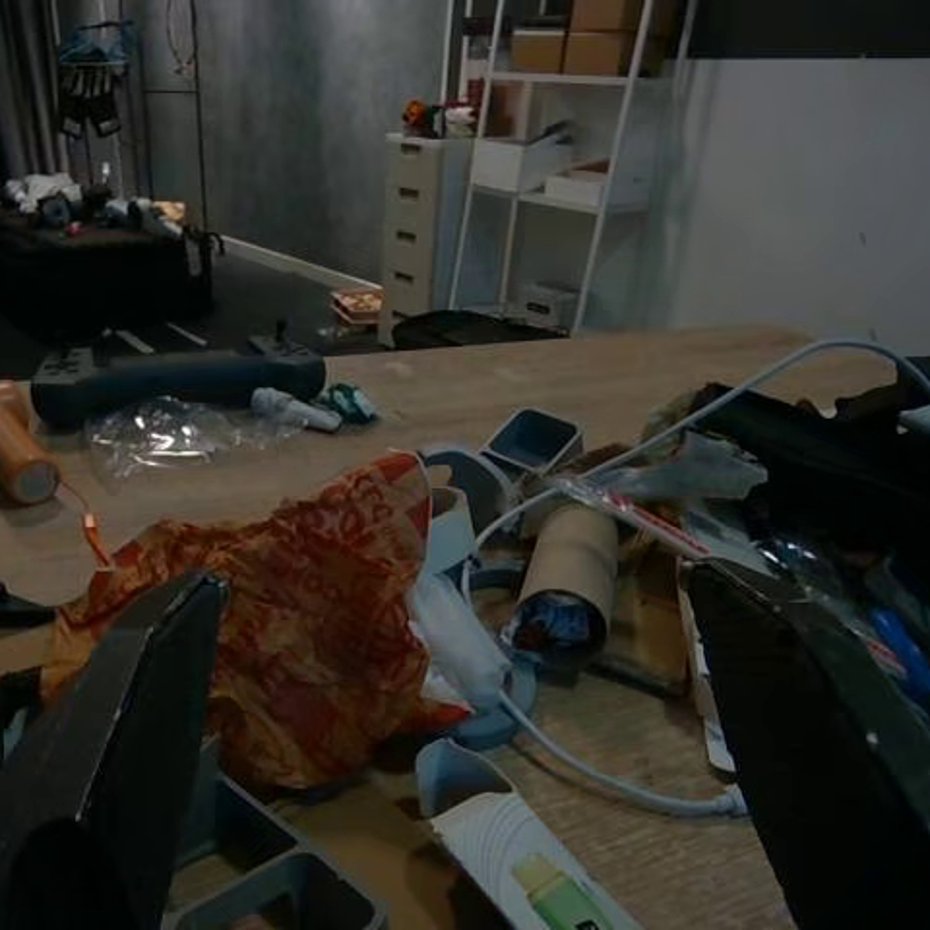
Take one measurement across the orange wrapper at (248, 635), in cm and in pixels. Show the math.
True span: about 10.5 cm
Opposite edges: (215, 525), (295, 788)
Apparent span = sqrt((295 - 215)^2 + (788 - 525)^2) = 275 px
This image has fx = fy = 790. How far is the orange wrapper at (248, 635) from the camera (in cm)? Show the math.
Distance = focal length * true span / apparent span = 790 * 10.5 / 275 = 30.2 cm
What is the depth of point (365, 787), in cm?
27.6
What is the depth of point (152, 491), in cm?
46.8
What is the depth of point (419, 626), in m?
0.324
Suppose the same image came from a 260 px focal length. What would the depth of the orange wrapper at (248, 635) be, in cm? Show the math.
Distance = focal length * true span / apparent span = 260 * 10.5 / 275 = 9.9 cm
